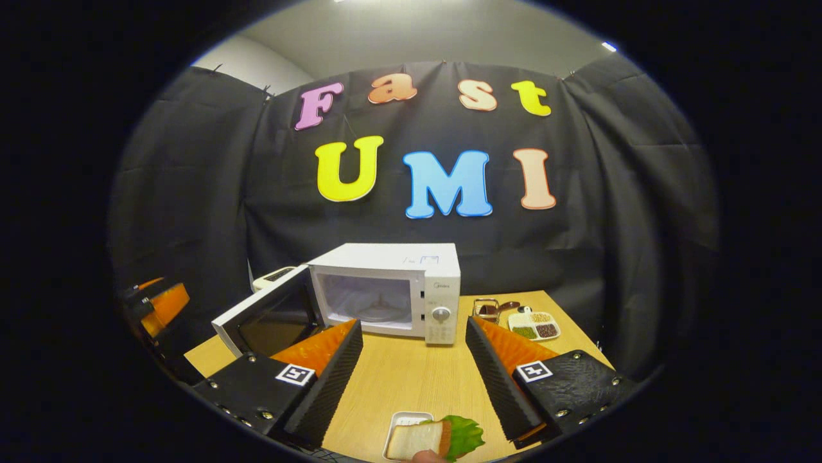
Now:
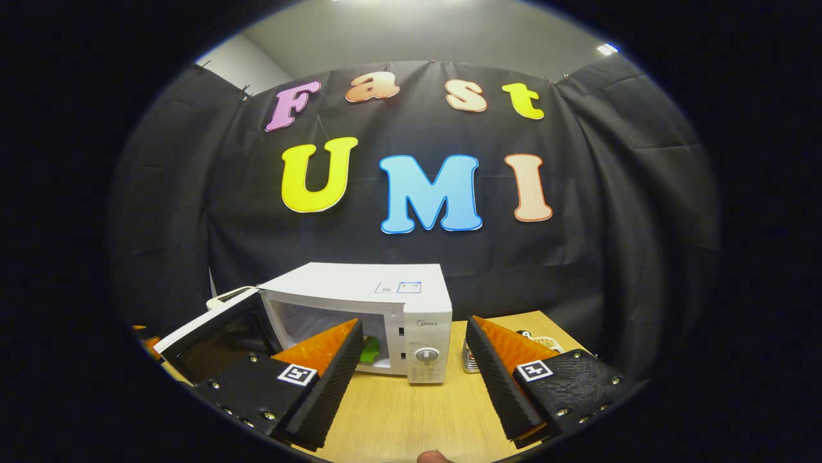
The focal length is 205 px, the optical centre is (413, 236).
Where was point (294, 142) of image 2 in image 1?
[325, 140]
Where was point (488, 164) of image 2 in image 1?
[498, 158]
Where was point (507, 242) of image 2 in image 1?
[515, 226]
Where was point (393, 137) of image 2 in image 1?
[413, 135]
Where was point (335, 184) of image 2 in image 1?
[366, 177]
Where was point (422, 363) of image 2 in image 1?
[437, 322]
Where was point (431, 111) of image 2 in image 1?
[446, 110]
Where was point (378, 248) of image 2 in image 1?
[403, 231]
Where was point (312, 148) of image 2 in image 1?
[342, 145]
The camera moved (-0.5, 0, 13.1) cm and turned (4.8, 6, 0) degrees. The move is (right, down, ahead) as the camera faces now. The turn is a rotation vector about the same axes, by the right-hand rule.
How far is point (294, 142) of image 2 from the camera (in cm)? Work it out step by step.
Same point in image 1: (325, 140)
Lens distortion: too large to triangulate
Estimated depth ≈ 66.9 cm
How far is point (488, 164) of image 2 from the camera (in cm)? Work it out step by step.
Same point in image 1: (498, 158)
Lens distortion: too large to triangulate
Estimated depth ≈ 68.9 cm
